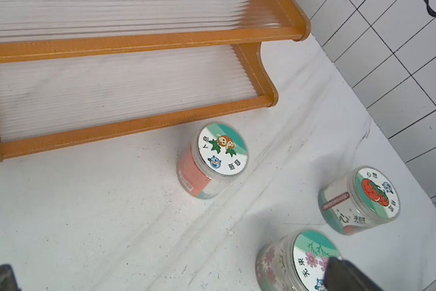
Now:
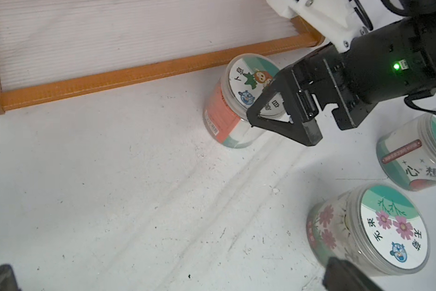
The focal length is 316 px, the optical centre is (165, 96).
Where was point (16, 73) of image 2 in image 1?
[14, 125]
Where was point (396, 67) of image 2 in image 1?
moved
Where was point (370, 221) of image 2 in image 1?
[300, 261]
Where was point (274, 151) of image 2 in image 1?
[231, 198]
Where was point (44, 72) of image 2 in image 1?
[37, 125]
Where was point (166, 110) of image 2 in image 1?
[140, 160]
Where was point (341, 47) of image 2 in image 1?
moved
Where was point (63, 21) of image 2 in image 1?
[56, 80]
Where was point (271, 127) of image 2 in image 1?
moved
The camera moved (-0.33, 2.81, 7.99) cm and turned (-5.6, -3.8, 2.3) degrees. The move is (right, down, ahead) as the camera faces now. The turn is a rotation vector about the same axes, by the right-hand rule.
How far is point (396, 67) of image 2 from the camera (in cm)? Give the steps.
In image 1: it moved, so can't triangulate
Depth ≈ 22.6 cm
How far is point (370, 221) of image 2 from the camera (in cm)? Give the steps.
In image 1: (300, 261)
Lens distortion: small, but non-square pixels can throw off triangulation
Depth ≈ 30.7 cm
